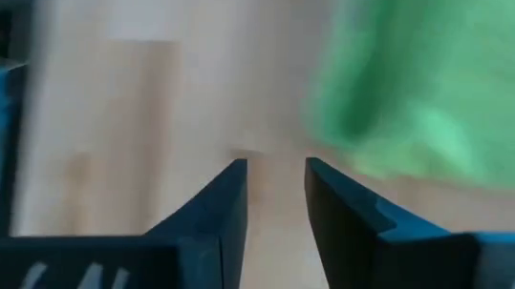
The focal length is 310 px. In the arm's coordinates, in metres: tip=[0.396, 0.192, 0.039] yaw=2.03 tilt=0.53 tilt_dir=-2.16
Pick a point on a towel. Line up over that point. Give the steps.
Towel: at (426, 89)
Spot straight below the gripper: (295, 164)
Gap right in the image ≈ 0.058 m
Gap up in the image ≈ 0.035 m
Image right, in the arm's axes = (cos(yaw), sin(yaw)) = (cos(2.03), sin(2.03)) = (-0.443, 0.896)
Image up, in the arm's axes = (-sin(yaw), cos(yaw)) = (-0.896, -0.443)
Move = gap right × image right + gap up × image up = 0.058 × (-0.443, 0.896) + 0.035 × (-0.896, -0.443) = (-0.057, 0.036) m
New position = tip + move = (0.396, 0.192) + (-0.057, 0.036) = (0.339, 0.228) m
Distance to move = √((-0.057)² + 0.036²) = 0.067 m
Already lined up (within 0.02 m)? 0.067 ≥ 0.02, so no
